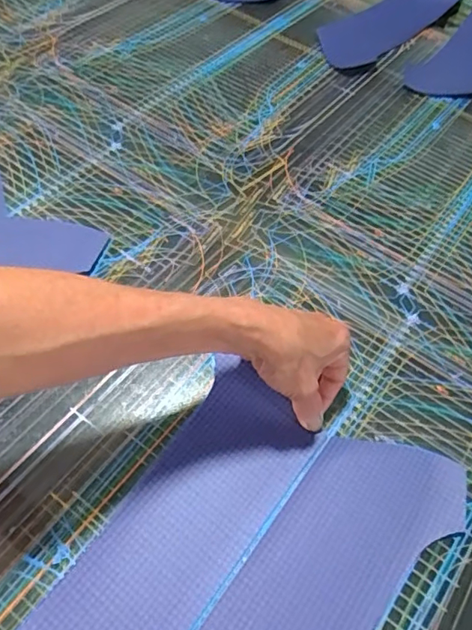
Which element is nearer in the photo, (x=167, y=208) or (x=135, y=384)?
(x=135, y=384)

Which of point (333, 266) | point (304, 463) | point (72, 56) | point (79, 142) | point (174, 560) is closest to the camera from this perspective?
point (174, 560)

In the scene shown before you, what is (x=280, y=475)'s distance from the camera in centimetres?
42.8

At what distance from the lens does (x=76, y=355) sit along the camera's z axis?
316mm

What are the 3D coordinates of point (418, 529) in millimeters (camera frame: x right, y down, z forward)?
(140, 165, 410)

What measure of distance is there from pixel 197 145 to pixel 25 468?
0.413 metres

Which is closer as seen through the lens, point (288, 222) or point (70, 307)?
point (70, 307)

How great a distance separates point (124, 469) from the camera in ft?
1.394

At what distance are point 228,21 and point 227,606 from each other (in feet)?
2.532

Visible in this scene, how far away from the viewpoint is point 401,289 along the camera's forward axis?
1.779 feet

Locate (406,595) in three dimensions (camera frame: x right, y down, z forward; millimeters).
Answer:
(123, 202, 384)

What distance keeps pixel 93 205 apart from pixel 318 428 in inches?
13.25

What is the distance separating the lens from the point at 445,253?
1.876 feet

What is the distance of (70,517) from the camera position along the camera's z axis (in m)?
0.402

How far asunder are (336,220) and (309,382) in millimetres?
248

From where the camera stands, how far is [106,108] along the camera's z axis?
0.676 m

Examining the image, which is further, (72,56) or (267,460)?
(72,56)

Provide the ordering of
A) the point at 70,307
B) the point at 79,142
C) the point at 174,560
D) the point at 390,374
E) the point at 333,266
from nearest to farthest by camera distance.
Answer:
the point at 70,307, the point at 174,560, the point at 390,374, the point at 333,266, the point at 79,142

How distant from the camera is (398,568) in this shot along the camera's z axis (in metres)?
0.394

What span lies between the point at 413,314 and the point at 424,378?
0.232ft

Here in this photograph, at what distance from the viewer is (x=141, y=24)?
796 millimetres

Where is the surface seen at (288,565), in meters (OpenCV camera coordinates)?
(0.038, 0.183, 0.392)

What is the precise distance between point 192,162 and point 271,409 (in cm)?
32.5
